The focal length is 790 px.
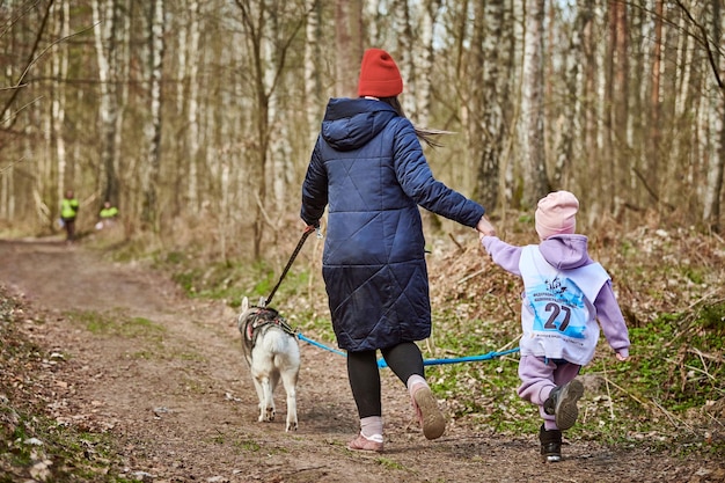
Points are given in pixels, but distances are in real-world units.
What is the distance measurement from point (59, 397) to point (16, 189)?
44.6m

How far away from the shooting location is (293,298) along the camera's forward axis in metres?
11.4

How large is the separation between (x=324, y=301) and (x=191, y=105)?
50.8 feet

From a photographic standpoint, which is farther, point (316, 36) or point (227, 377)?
point (316, 36)

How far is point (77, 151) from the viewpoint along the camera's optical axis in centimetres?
3828

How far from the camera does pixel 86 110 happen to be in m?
36.6

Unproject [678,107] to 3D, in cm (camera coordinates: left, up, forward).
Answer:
(-668, 284, 1673)

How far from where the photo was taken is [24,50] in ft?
64.0

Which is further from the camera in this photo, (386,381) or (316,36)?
(316,36)

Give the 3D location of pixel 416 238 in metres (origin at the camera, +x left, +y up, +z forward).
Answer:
(-0.32, 0.02, 4.75)

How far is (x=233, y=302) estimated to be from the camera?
12.2 meters

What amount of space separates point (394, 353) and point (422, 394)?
357 millimetres

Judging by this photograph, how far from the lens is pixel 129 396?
6.38 metres

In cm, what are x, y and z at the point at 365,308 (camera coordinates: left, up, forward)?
(-2, -40, 473)

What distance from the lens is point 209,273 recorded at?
1460 centimetres

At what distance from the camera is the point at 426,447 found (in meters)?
5.33

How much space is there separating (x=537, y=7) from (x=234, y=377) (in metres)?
7.67

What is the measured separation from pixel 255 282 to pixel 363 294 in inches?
328

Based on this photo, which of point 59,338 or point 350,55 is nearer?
point 59,338

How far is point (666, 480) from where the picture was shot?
4.46 metres

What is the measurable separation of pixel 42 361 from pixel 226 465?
3.45 meters

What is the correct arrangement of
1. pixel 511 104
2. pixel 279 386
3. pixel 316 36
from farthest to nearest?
pixel 511 104
pixel 316 36
pixel 279 386

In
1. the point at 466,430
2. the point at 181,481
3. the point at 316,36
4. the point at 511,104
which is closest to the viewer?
the point at 181,481
